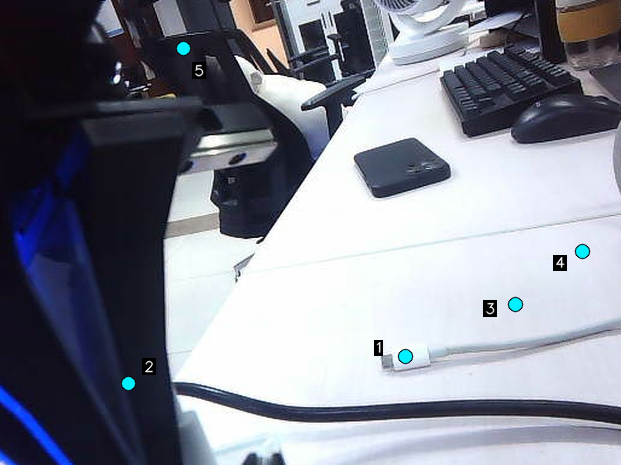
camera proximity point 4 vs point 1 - point 1
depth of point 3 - 324 millimetres
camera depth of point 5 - 1677 millimetres
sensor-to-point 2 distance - 98 millimetres
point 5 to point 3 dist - 1561 millimetres
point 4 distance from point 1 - 151 millimetres
